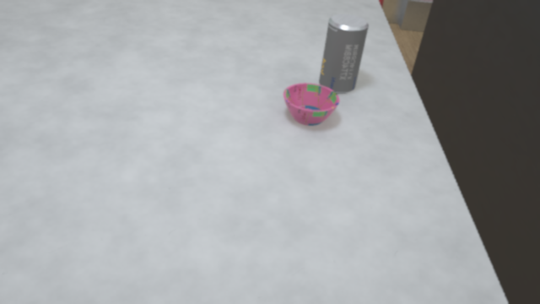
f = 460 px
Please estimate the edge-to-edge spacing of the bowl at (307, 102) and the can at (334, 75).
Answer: 5.1 cm
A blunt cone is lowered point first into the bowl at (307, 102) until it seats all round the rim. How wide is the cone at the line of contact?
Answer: 8.0 cm
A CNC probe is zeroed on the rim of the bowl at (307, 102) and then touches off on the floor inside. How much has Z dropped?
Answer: 3.5 cm
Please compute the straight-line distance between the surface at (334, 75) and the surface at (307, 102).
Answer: 7.6 cm
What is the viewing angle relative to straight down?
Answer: 53 degrees
